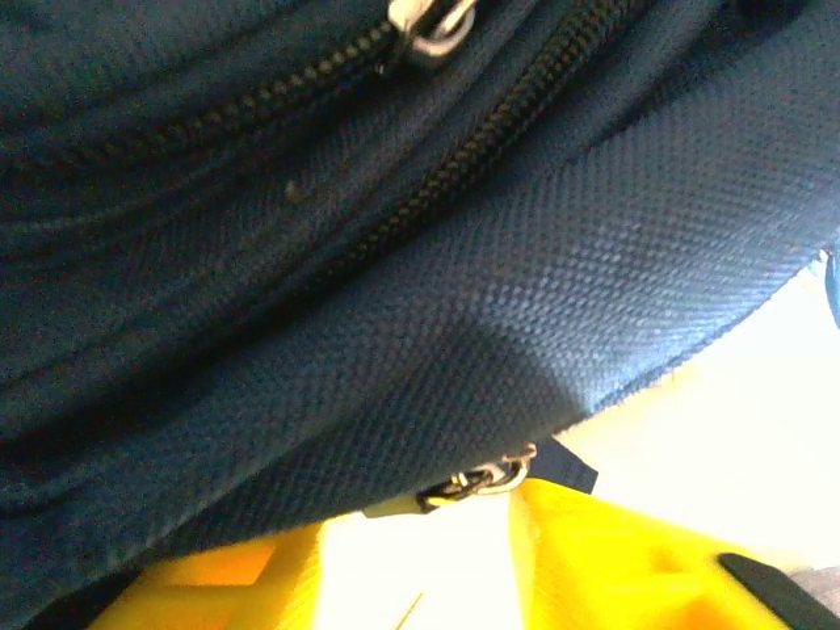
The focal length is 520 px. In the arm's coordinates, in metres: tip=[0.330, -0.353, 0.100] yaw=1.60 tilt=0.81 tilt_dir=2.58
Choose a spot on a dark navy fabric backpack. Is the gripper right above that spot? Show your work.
Dark navy fabric backpack: at (334, 250)
Where the gripper would land: (429, 506)
Gap right in the image ≈ -0.029 m
Gap up in the image ≈ 0.036 m
Image right, in the arm's axes = (cos(yaw), sin(yaw)) = (cos(1.60), sin(1.60)) = (-0.029, 1.000)
Image up, in the arm's axes = (-sin(yaw), cos(yaw)) = (-1.000, -0.029)
Move = gap right × image right + gap up × image up = -0.029 × (-0.029, 1.000) + 0.036 × (-1.000, -0.029) = (-0.035, -0.030) m
Goal = tip + move = (0.330, -0.353) + (-0.035, -0.030) = (0.295, -0.383) m
Length of the move = √((-0.035)² + (-0.030)²) = 0.046 m
Lined up (within 0.02 m)? 0.046 ≥ 0.02, so no
